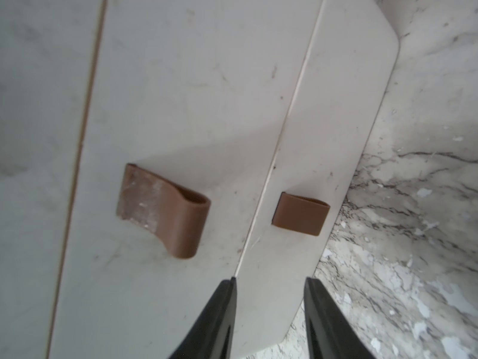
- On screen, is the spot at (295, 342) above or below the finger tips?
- In the camera image, the spot at (295, 342) is below the finger tips.
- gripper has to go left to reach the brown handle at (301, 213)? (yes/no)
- No
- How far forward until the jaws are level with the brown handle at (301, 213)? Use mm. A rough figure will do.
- Approximately 40 mm.
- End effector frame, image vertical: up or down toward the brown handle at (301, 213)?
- Shift up, then it points at the brown handle at (301, 213).
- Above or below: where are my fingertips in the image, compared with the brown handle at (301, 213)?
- In the image, the fingertips are below the brown handle at (301, 213).
